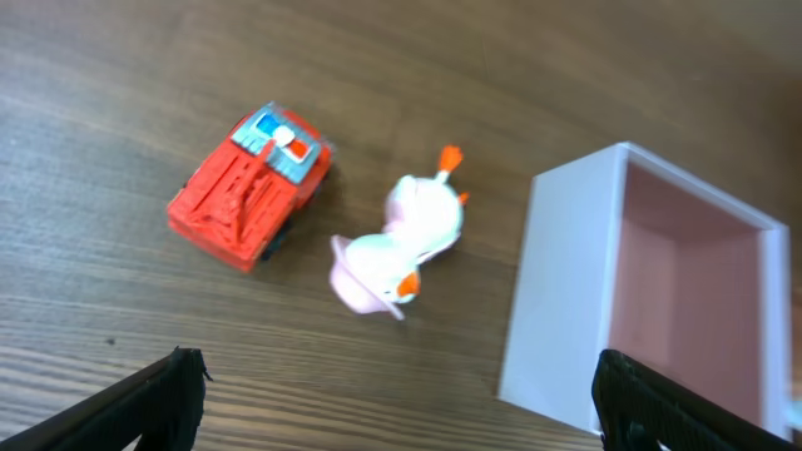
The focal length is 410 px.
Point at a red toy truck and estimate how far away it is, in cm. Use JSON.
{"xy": [255, 182], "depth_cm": 20.0}
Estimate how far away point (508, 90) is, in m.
0.366
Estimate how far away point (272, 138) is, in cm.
20.3
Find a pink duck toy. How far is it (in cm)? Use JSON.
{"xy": [374, 277], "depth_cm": 24.0}
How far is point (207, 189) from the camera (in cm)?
19.3
